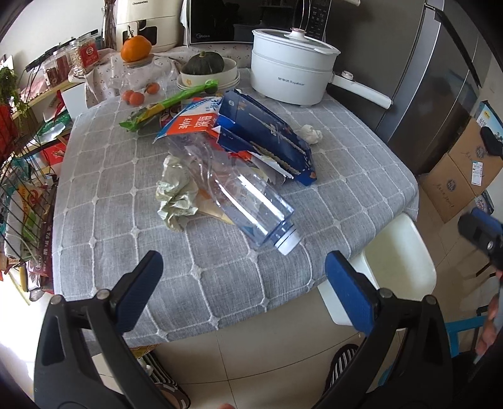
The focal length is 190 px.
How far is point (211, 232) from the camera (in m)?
0.239
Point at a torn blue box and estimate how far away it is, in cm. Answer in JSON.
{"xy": [267, 138], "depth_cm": 24.4}
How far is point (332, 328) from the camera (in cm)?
42.0
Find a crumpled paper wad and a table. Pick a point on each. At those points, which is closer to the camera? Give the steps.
Crumpled paper wad: pixel (176, 195), depth ≈ 21.8 cm
Table: pixel (104, 176), depth ≈ 26.5 cm
Compare the depths: 21.8 < 26.5
Answer: crumpled paper wad
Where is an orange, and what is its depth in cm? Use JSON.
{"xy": [136, 49], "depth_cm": 28.9}
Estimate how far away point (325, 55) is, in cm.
31.2
